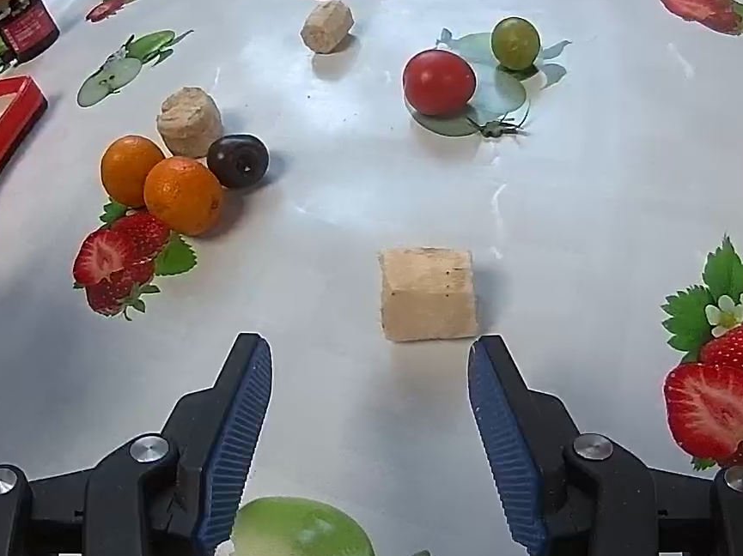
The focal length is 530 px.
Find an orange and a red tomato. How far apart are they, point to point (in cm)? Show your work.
Orange: at (182, 191), depth ≈ 21.1 cm
Red tomato: at (440, 83), depth ≈ 23.1 cm
Offset in the image plane ≈ 12.0 cm
Depth offset = 23.1 - 21.1 = 2.0 cm
Total distance = √(offset in the image plane² + depth offset²) = √(12.0² + 2.0²) = 12.2 cm
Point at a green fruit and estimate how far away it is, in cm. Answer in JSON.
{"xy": [516, 45], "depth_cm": 24.5}
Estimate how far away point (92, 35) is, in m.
0.43
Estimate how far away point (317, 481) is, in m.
0.15
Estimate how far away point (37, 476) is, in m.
0.16
